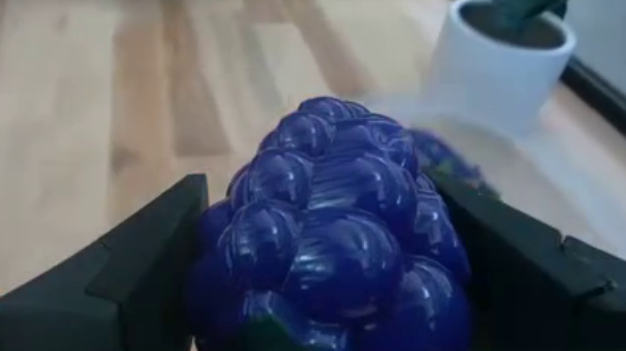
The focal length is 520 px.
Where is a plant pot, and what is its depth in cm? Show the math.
Position in the image: (493, 70)
Edge pixels: (436, 45), (557, 83)
Span in the image = sqrt((557 - 436)^2 + (83 - 45)^2) = 127 px
True span: about 9.2 cm
Depth = focal length * true span / span in the image = 520 * 9.2 / 127 = 37.7 cm
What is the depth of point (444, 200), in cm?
9.1
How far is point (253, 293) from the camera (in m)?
0.070
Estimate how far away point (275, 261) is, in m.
0.069
